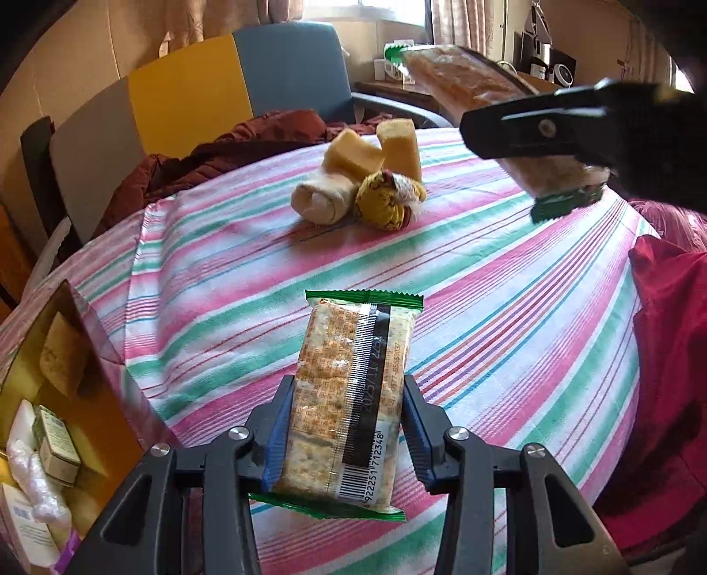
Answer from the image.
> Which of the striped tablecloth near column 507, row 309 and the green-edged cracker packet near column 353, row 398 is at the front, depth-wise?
It's the green-edged cracker packet.
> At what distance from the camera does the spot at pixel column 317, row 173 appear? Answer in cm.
Estimated at 23.8 cm.
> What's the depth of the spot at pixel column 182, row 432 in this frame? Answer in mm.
The camera is 133 mm from the spot at pixel column 182, row 432.
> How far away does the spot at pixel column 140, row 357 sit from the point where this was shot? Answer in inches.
The spot at pixel column 140, row 357 sits about 6.7 in away.
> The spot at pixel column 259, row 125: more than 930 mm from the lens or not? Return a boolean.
False
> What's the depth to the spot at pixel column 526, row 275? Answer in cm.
I'd say 20.0 cm.
